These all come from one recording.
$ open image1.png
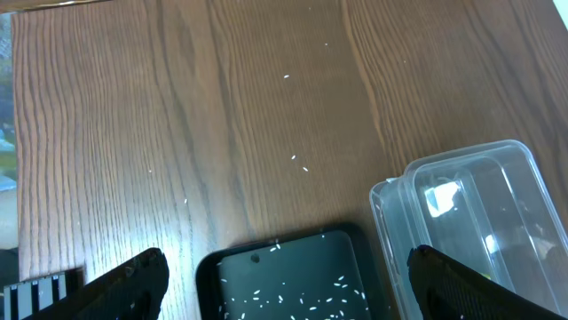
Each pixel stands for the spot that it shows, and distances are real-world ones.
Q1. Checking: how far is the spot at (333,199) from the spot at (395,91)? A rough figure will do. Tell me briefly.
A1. Around 174 millimetres.

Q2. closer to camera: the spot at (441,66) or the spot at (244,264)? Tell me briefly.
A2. The spot at (244,264) is closer.

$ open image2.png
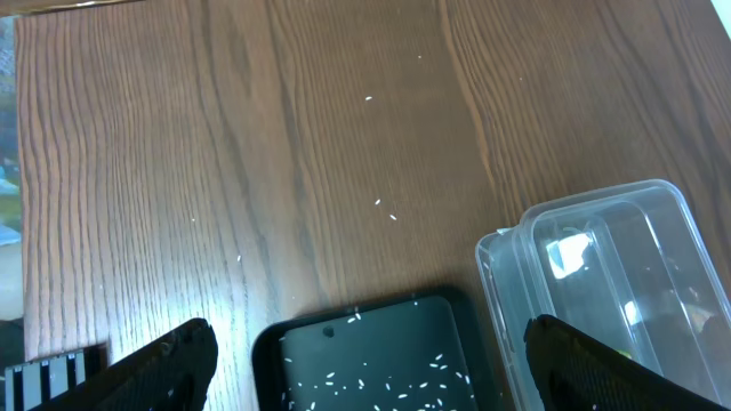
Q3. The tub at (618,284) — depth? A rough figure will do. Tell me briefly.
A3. 350 millimetres.

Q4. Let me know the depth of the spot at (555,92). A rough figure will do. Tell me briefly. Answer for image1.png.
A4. It's about 412 millimetres away.

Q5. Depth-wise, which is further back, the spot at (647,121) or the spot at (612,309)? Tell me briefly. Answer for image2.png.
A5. The spot at (647,121) lies farther out.

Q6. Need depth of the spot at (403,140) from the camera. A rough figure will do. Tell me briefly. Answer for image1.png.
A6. The camera is 377 millimetres from the spot at (403,140).

